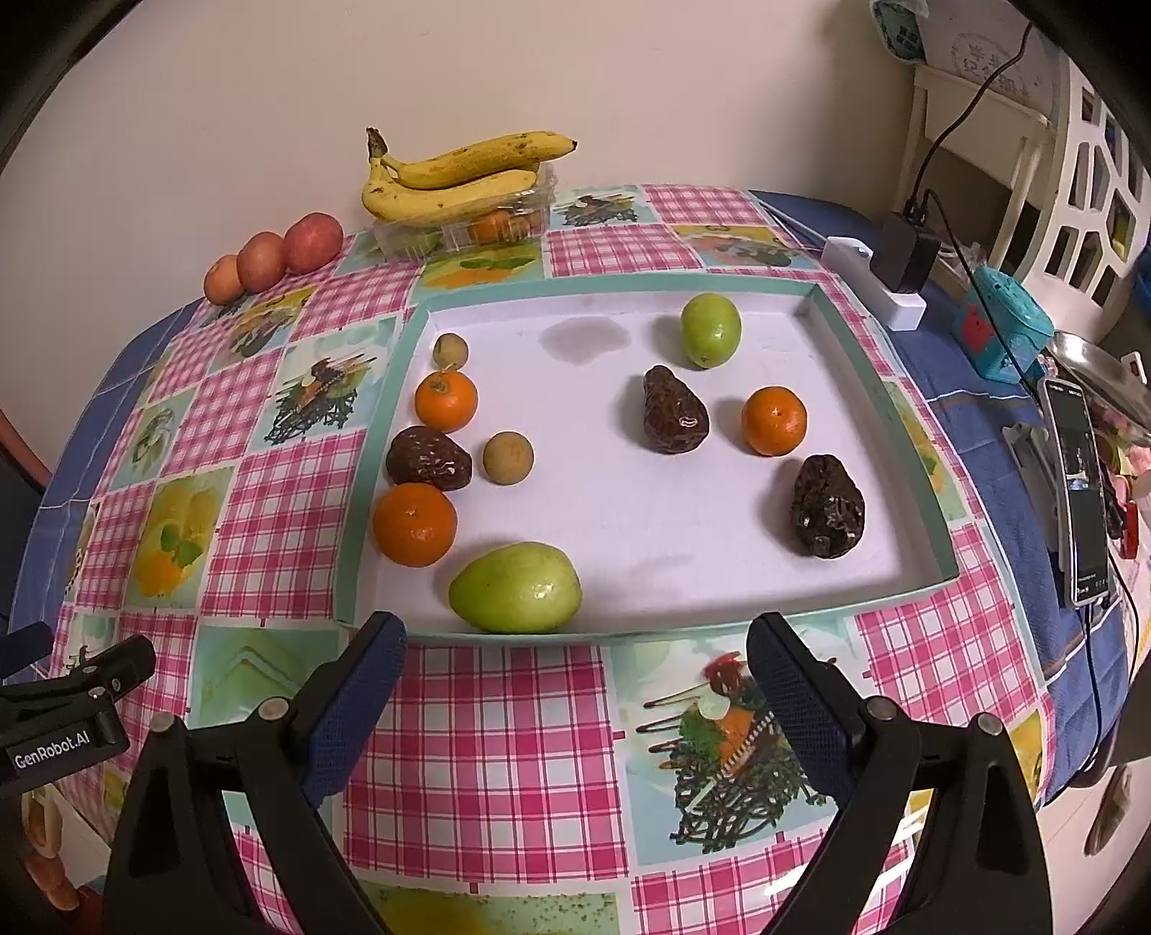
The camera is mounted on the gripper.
Q: In the actual world, the tray @ 673,544 is how far from the green fruit @ 525,585 (centimetres)? Digits only.
A: 7.6
Q: how long is the green fruit @ 525,585
Measure in centimetres. Digits only.
A: 5.3
Q: Would a 7.3cm slot accommodate the green fruit @ 525,585 widthwise?
A: Yes
Q: depth of the plastic box @ 517,222
Measure in centimetres. Digits only.
A: 34.8
Q: What's the camera's distance to the tray @ 673,544 (centimetres)? Digits only.
A: 20.0
